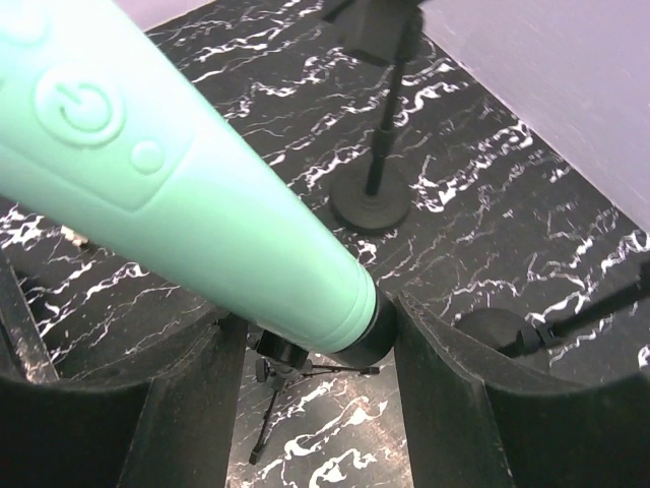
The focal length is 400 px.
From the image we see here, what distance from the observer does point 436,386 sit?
0.298ft

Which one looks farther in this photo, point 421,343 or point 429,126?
point 429,126

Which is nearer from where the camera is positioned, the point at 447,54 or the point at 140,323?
the point at 140,323

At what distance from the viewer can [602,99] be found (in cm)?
48.6

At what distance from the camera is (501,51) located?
0.570 metres

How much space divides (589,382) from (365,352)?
1.456 ft

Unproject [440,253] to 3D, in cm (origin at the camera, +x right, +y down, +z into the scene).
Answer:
(14.7, 0.7, 51.1)

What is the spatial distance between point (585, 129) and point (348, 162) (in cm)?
31.8

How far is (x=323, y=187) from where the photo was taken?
1.795 ft

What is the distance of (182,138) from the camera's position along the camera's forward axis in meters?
0.063

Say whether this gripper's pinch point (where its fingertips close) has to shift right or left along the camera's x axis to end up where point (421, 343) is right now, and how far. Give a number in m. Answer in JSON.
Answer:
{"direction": "right", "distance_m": 0.026}

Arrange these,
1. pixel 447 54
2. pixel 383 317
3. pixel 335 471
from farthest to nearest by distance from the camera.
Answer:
pixel 447 54 > pixel 335 471 > pixel 383 317

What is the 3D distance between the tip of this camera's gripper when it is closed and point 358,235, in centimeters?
37.5

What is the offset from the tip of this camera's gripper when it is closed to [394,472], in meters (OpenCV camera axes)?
(0.074, 0.214, 0.264)

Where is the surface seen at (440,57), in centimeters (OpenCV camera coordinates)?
(18.7, -31.1, 64.5)

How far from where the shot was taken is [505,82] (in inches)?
23.24

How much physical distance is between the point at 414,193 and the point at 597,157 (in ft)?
0.816

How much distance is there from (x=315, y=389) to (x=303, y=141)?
33.9 cm

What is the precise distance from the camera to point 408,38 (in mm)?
293

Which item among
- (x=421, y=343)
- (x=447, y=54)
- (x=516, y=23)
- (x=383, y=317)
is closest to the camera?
(x=421, y=343)

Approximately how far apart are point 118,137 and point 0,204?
0.631 metres

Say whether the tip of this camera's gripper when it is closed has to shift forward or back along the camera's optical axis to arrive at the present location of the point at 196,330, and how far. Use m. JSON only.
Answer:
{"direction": "back", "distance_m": 0.046}

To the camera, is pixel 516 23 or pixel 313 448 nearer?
pixel 313 448

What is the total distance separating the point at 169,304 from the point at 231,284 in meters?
0.436

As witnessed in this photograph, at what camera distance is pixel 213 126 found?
6.9cm

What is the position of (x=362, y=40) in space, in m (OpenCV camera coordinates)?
(0.024, -0.136, 0.260)

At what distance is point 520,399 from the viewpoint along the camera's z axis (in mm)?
53
